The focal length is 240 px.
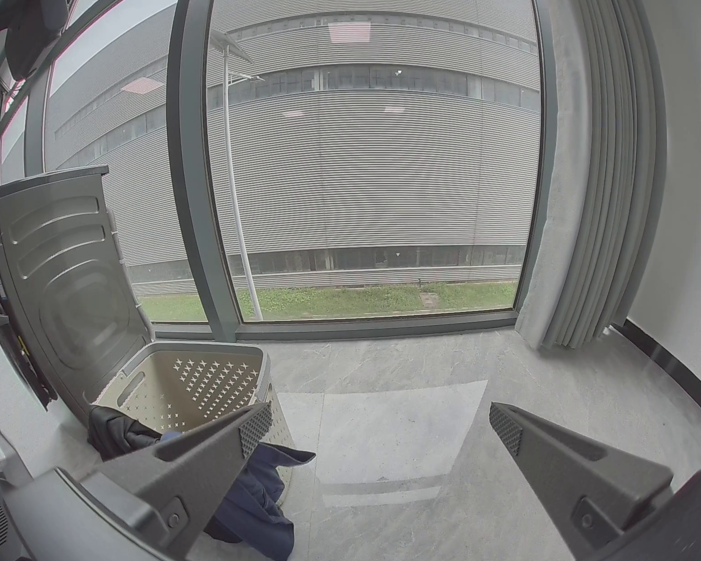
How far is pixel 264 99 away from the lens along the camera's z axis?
750mm

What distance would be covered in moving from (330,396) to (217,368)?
39.6 cm

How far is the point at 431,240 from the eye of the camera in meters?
0.958

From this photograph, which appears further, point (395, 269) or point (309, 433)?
point (395, 269)

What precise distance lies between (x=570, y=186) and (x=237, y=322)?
4.903ft

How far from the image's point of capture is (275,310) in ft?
3.619

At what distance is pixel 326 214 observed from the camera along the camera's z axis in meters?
0.927

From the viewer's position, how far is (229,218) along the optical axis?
93.8cm

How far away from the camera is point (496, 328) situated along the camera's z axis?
102.0 cm

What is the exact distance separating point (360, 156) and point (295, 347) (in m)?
0.834

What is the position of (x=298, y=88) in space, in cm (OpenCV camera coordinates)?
(-20.8, -71.4, 73.4)

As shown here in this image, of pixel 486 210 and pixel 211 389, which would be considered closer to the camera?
pixel 211 389

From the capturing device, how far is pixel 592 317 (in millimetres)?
711

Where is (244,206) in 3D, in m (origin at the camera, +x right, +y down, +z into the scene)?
(-0.436, -0.301, 0.917)

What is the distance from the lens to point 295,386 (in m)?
0.812

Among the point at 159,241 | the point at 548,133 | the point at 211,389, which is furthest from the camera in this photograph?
the point at 159,241

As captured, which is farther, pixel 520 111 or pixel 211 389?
pixel 520 111

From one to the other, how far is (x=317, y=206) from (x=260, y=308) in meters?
0.552

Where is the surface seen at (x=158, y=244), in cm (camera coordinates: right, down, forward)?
(-92.0, -17.2, 96.0)

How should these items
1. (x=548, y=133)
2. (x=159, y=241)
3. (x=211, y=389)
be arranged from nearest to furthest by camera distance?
(x=211, y=389) → (x=548, y=133) → (x=159, y=241)

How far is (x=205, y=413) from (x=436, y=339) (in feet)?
3.037

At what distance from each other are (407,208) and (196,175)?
0.835 meters

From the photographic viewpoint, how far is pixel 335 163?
84.7 centimetres
